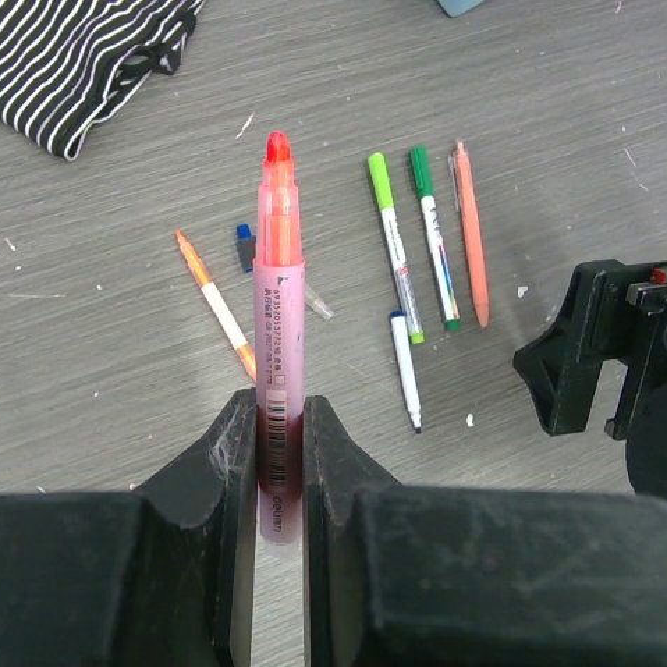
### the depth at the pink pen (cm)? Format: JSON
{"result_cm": 11.1}

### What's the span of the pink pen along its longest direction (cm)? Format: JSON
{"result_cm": 9.4}

